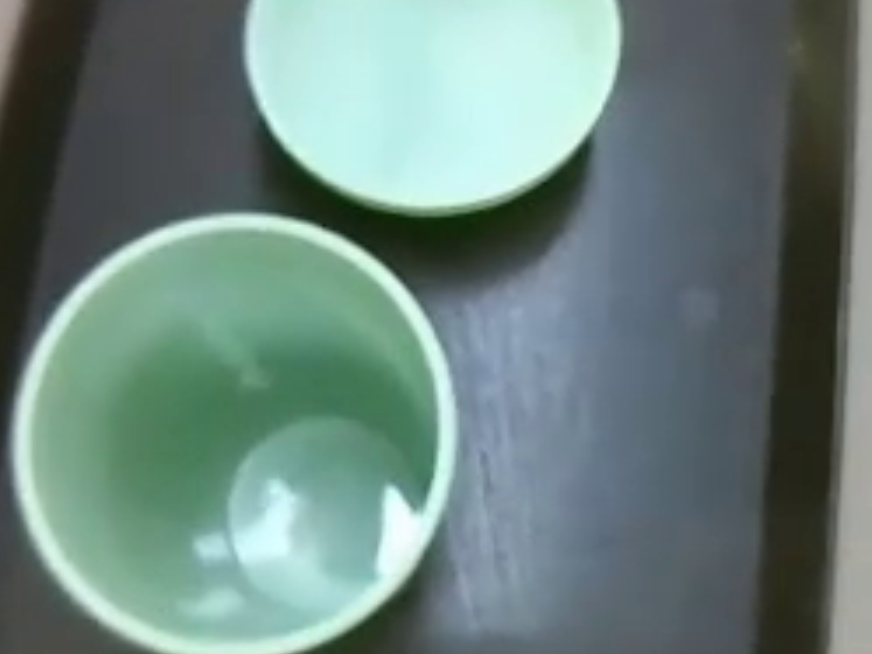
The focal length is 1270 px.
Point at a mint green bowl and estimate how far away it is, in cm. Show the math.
Position in the image: (432, 43)
Edge pixels: (246, 43), (621, 43)
Span in the image = 621 - 246 = 375 px
Real span ≈ 11.4 cm
Distance from the camera = focal length * real span / span in the image = 1270 * 11.4 / 375 = 38.6 cm
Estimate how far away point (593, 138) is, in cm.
43.1
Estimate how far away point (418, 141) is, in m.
0.414
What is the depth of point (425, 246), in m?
0.418
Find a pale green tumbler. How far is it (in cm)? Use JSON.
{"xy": [229, 438], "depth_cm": 37.2}
